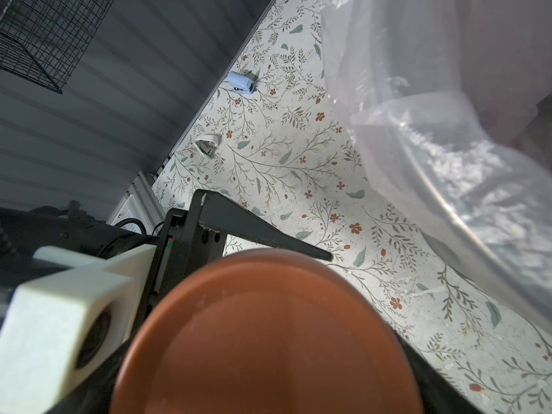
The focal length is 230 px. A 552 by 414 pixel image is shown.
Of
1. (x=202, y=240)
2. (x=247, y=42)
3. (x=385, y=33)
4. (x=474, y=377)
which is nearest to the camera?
(x=385, y=33)

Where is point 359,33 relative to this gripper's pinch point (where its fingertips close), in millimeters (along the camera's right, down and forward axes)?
(40, -122, 9)

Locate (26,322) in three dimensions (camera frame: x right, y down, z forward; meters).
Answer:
(-0.066, 0.028, 0.059)

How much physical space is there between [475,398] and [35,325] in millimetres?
387

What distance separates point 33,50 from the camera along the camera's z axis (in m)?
0.363

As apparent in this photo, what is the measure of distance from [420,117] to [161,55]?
0.614 metres

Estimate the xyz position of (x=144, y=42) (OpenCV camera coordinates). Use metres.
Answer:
(-0.283, -0.330, 0.484)

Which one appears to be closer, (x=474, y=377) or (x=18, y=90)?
(x=474, y=377)

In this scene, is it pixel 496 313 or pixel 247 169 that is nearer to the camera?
pixel 496 313

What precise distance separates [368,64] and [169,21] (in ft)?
1.887

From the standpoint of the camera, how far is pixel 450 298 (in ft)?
0.958

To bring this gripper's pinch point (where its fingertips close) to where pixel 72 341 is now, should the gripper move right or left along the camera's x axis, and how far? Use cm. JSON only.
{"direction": "left", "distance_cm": 5.2}

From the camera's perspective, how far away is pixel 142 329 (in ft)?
0.205

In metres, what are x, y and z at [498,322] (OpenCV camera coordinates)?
(0.248, 0.120, 0.269)

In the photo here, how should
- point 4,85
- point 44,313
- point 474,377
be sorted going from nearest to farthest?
point 44,313 < point 474,377 < point 4,85

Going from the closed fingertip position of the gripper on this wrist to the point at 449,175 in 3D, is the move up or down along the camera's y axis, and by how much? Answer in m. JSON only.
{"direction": "up", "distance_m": 0.058}

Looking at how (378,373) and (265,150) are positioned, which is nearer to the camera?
(378,373)

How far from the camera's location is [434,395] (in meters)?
0.064

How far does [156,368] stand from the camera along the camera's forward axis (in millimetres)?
63

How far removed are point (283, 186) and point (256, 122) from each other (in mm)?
153

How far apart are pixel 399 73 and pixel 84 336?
0.132 meters

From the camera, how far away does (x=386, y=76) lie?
9.0 cm

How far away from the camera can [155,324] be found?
6.2 centimetres

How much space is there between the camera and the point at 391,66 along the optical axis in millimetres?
91

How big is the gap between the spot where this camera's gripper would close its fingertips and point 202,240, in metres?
0.070

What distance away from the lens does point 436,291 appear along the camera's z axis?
299 mm

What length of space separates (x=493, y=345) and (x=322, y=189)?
0.266 metres
